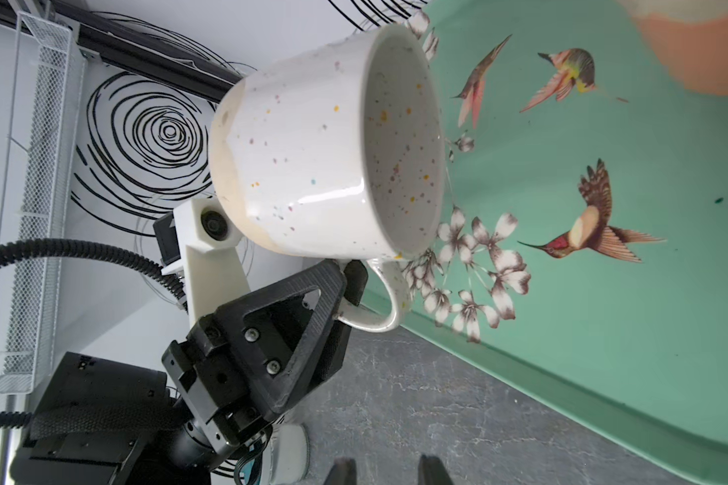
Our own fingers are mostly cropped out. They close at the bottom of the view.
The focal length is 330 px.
Q1. Compute the lateral displacement of the tray located at (x=695, y=347) from the center of the fingertips. (Unit: centimeters)
A1. Just about 14.5cm right.

Q2. Suppose you drive the end effector forward by 9.7cm. Would you still come up short of the tray located at (x=695, y=347)?
A2. no

